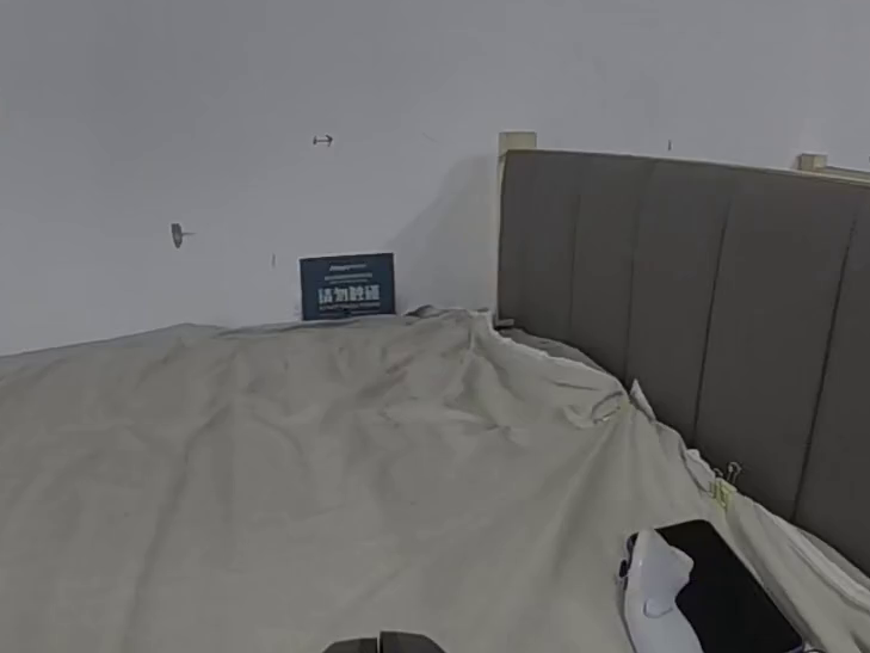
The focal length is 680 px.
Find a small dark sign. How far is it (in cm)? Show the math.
Position in the image: (339, 287)
Opposite edges: (301, 290), (393, 283)
Apparent size = √((393 − 301)² + (290 − 283)²) = 92 px
Physical size ≈ 17.4 cm
Distance from the camera = focal length × physical size ÷ apparent size = 680 × 17.4 ÷ 92 = 128.6 cm
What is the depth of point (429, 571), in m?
0.509
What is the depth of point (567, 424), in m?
0.731
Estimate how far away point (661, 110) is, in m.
1.311
